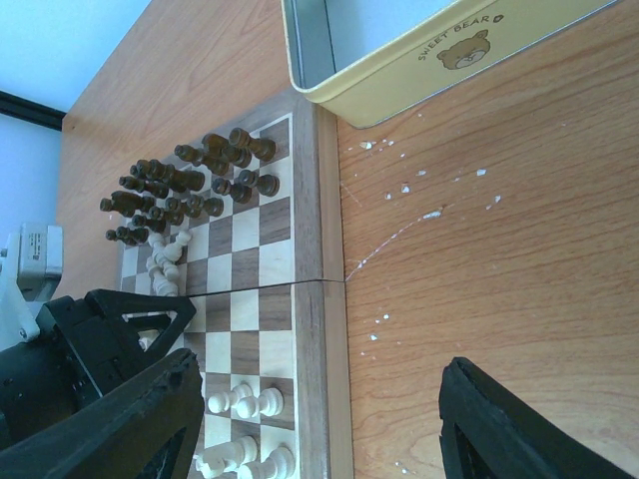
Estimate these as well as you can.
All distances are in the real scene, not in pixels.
How far does the spot at column 454, row 361 sit from the spot at column 113, row 44?
Roughly 0.749 metres in a straight line.

Estimate depth: the spot at column 113, row 44.
Close to 0.638 metres.

Distance, the spot at column 546, row 351 to the spot at column 573, row 290?
Just about 0.030 metres.

How far from the camera would you say the spot at column 573, row 290 is?
Estimated at 0.174 metres.

What distance separates the spot at column 454, row 361 from the camera?
That's 0.087 metres.

From the camera's point of view, which is nearer: the spot at column 610, row 256 or the spot at column 415, row 21?
The spot at column 610, row 256 is closest.

How far into the scene is the spot at column 546, row 351, counting from the camera?
Looks like 0.177 metres.

